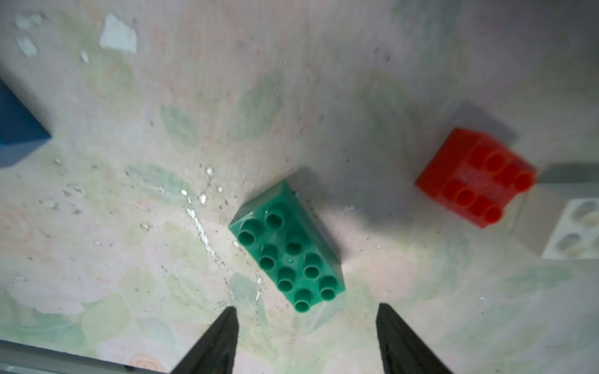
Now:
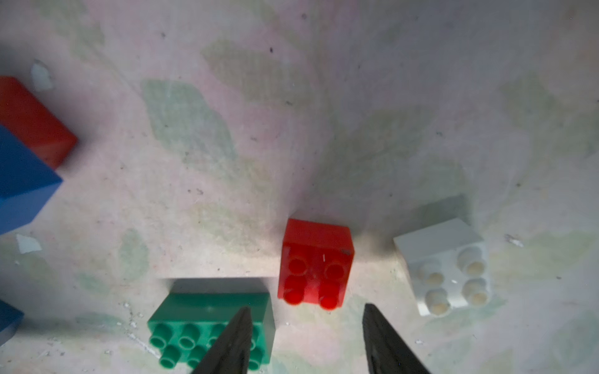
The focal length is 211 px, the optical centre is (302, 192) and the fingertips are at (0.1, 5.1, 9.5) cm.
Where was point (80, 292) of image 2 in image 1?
[156, 133]
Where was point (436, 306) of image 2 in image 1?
[569, 251]
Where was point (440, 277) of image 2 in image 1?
[592, 222]
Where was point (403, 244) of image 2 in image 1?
[548, 190]
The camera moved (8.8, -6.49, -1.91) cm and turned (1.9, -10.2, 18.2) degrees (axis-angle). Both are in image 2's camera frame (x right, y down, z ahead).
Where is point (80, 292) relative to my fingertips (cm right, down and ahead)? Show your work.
Match in image 1: (156, 133)
Lens distortion: small
With the camera's turn undone = (156, 133) rotated by (-1.9, 10.2, -18.2) degrees = (198, 184)
Parallax in x = 198 - 80 = 118 px
Pixels from centre = 198 - 302 = -104 px
Depth = (focal length · move right - pixels from centre · move ahead) / parallax = (211 · 8.8 - (-104) · (-1.91)) / 118 = (1856.8 - 198.64) / 118 = 1658.16 / 118 = 14.1 cm
Right of the camera ≈ -14.9 cm
Down from the camera ≈ 6.2 cm
From the fingertips = (right, down, depth) - fingertips = (-14.9, 6.2, 14.1) - (0.1, 5.1, 9.5) = (-15.0, 1.1, 4.6) cm
Would the fingertips close on that exact spot? no
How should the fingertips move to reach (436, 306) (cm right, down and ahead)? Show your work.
Match in image 1: (569, 251)
Lens distortion: small
With the camera's turn undone = (569, 251) rotated by (-1.9, 10.2, -18.2) degrees = (708, 156)
Parallax in x = 708 - 436 = 272 px
Pixels from centre = 708 - 302 = 406 px
Depth = (focal length · move right - pixels from centre · move ahead) / parallax = (211 · 8.8 - 406 · (-1.91)) / 272 = (1856.8 - (-775.46)) / 272 = 2632.26 / 272 = 9.7 cm
Right of the camera ≈ 6.2 cm
Down from the camera ≈ 4.9 cm
From the fingertips = (right, down, depth) - fingertips = (6.2, 4.9, 9.7) - (0.1, 5.1, 9.5) = (6.1, -0.2, 0.2) cm
Would the fingertips close on that exact spot? no
